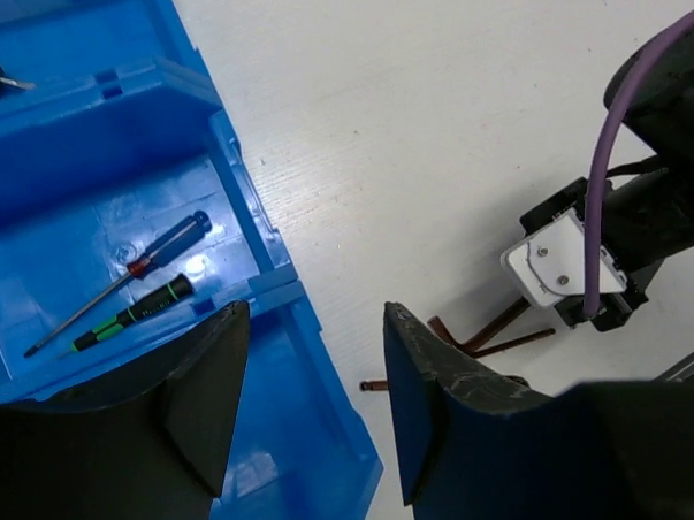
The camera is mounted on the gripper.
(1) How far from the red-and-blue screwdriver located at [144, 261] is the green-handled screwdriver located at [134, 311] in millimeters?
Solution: ~39 millimeters
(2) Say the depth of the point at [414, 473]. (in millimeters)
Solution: It's roughly 90 millimeters from the lens.
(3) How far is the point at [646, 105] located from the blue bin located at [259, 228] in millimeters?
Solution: ~243 millimeters
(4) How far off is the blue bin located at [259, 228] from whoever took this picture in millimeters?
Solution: It's about 329 millimeters away.
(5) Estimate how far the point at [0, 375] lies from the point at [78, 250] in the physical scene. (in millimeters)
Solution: I'd say 106 millimeters.
